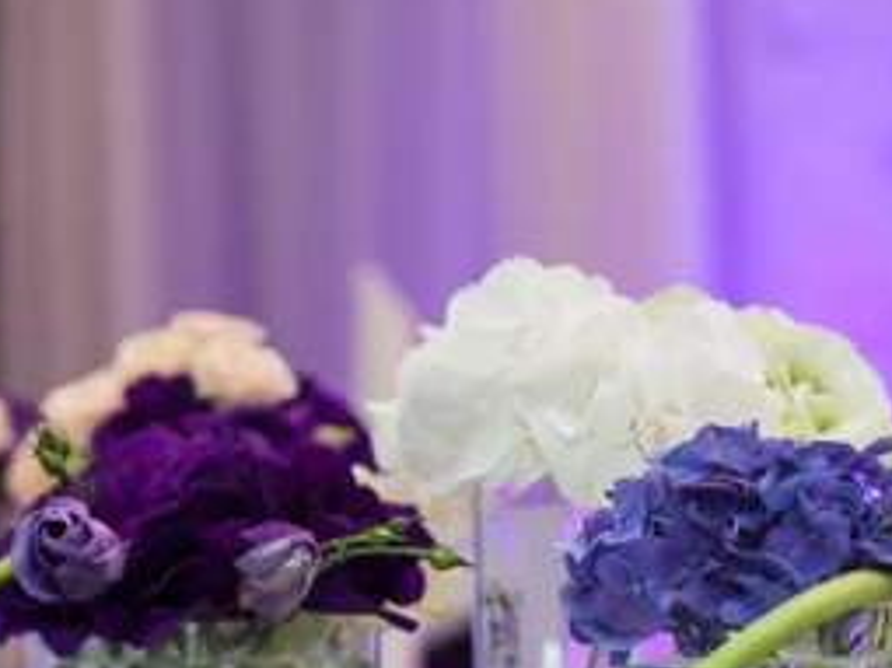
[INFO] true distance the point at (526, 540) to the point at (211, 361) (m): 0.2
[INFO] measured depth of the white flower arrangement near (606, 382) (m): 1.4
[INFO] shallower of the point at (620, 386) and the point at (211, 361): point at (620, 386)
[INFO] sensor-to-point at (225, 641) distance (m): 1.6
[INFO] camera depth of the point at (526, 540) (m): 1.6
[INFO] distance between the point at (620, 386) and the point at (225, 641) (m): 0.2
